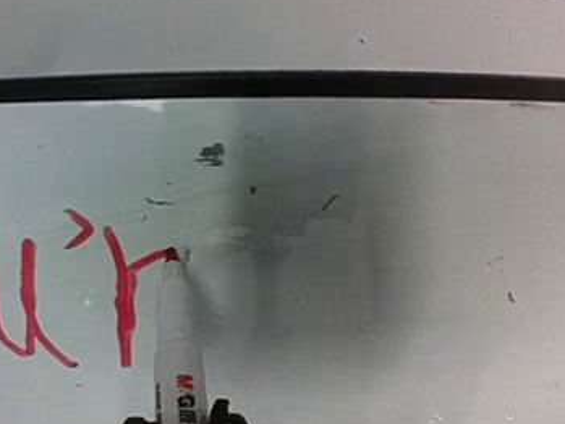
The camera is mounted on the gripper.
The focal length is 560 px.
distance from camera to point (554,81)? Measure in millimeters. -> 125 mm
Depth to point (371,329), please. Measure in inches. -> 6.1 in
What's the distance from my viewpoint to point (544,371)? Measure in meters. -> 0.165 m
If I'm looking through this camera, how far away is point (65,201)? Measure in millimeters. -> 138 mm
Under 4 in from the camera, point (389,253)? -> no
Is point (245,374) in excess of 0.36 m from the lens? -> no
